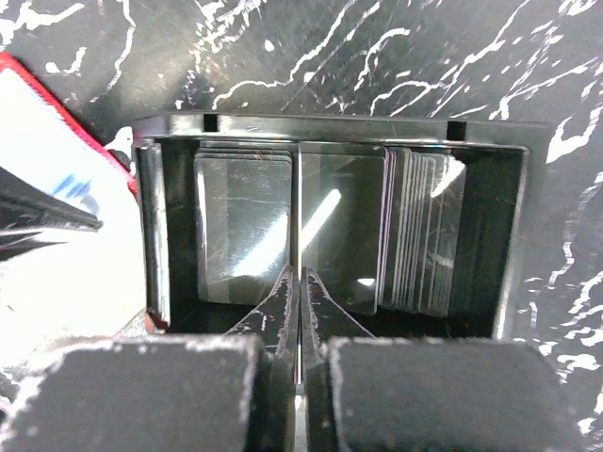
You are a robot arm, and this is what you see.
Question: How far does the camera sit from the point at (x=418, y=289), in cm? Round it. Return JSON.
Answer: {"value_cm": 20}

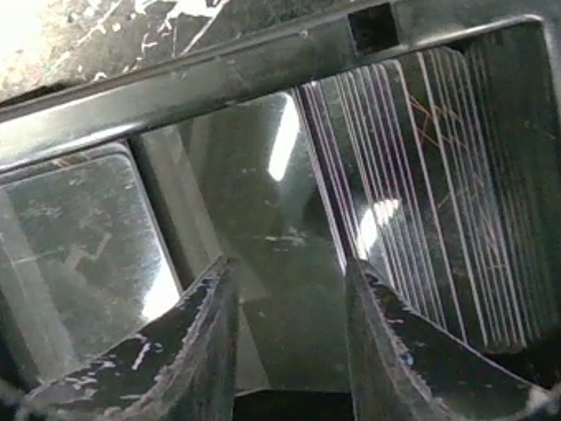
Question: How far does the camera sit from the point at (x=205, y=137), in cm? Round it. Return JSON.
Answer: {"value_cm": 18}

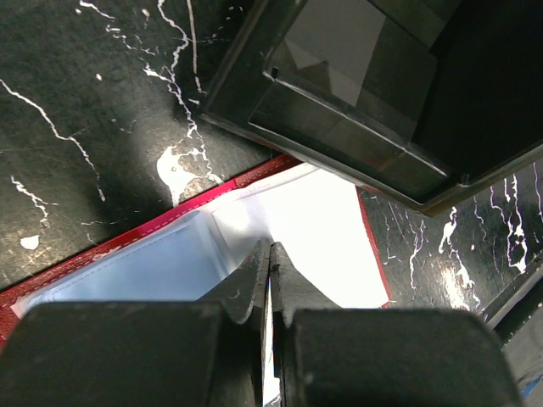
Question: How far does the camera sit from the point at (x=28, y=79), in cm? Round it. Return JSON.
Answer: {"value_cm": 11}

